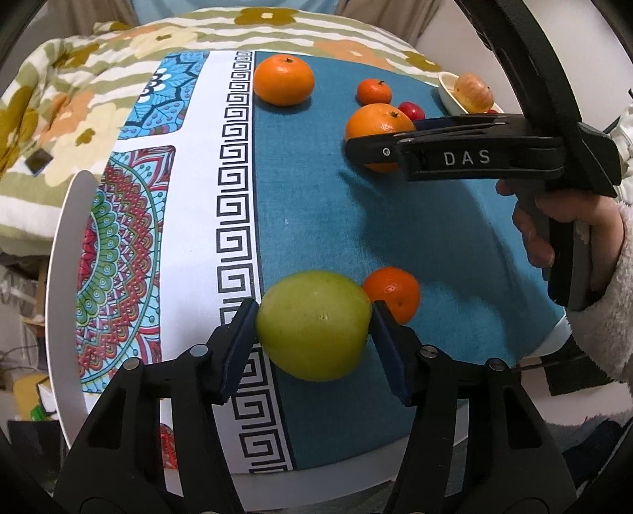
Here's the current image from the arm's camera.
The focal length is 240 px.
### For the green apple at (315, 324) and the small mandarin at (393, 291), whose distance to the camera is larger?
The small mandarin.

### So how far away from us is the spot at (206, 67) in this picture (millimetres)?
213 millimetres.

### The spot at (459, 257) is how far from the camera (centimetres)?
18.2 centimetres.

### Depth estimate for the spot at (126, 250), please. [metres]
0.125 metres.

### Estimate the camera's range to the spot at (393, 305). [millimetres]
122 millimetres.

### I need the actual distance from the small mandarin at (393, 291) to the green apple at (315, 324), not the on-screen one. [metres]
0.054 metres.

